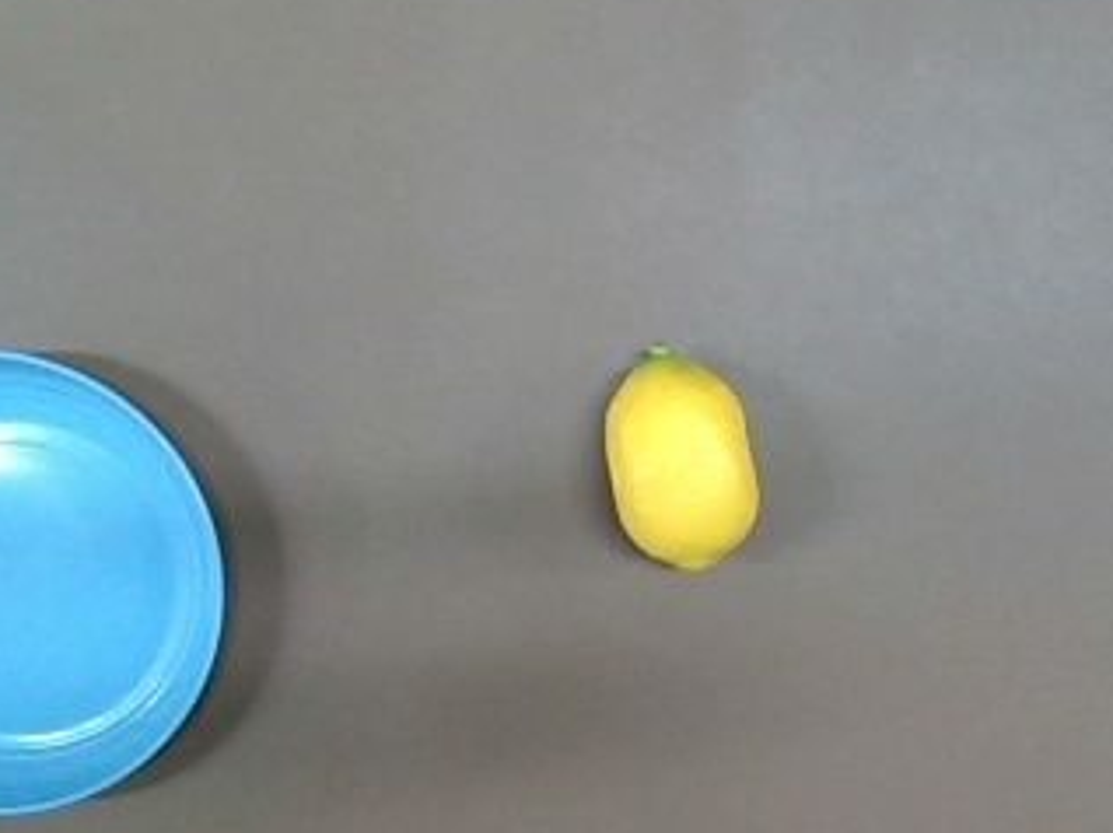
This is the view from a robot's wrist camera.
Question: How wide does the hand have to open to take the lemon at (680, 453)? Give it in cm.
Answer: 5.6 centimetres

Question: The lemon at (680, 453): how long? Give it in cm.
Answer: 9.3 centimetres

